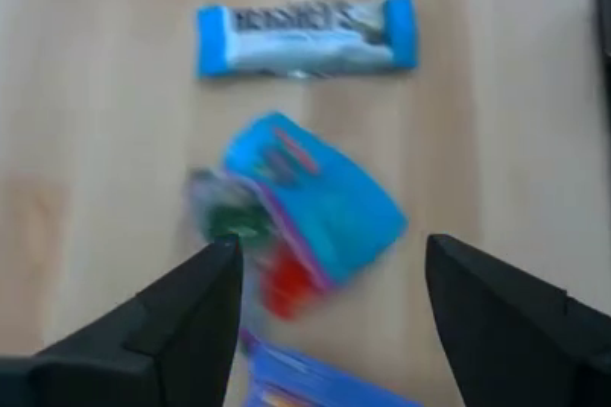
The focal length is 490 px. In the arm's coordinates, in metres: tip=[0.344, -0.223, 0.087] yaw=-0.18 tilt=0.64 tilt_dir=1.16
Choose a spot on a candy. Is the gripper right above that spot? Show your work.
Candy: pixel (310, 207)
Spot straight below the gripper: (286, 275)
Offset right in the picture ≈ 0.009 m
Offset up in the picture ≈ 0.025 m
Picture right, in the arm's axes = (cos(yaw), sin(yaw)) = (cos(-0.18), sin(-0.18)) = (0.984, -0.179)
Picture up, in the arm's axes = (-sin(yaw), cos(yaw)) = (0.179, 0.984)
Move = offset right · picture right + offset up · picture up = 0.009 · (0.984, -0.179) + 0.025 · (0.179, 0.984) = (0.013, 0.023) m
New position = tip + move = (0.344, -0.223) + (0.013, 0.023) = (0.357, -0.200) m
Distance to move = √(0.013² + 0.023²) = 0.026 m
Lined up (within 0.02 m)? 0.026 ≥ 0.02, so no
